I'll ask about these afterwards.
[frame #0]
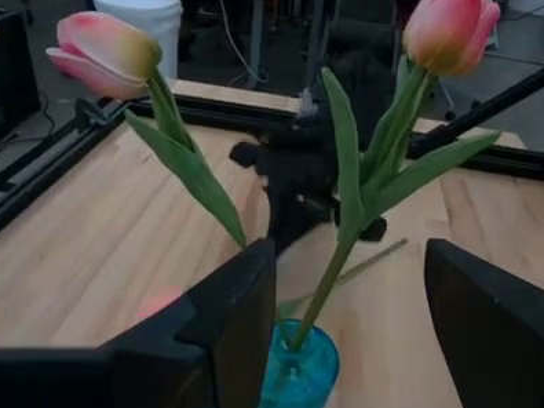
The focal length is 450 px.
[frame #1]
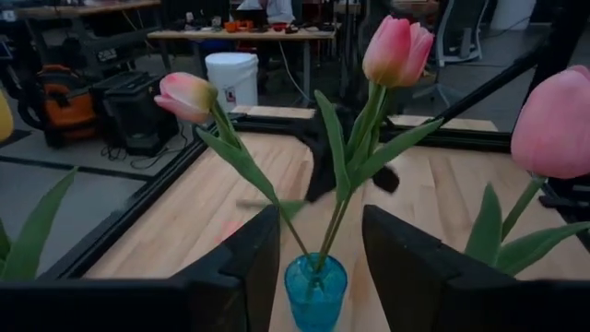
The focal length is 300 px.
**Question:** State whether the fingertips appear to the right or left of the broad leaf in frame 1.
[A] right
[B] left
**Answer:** A

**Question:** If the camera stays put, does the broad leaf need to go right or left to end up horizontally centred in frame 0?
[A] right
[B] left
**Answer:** A

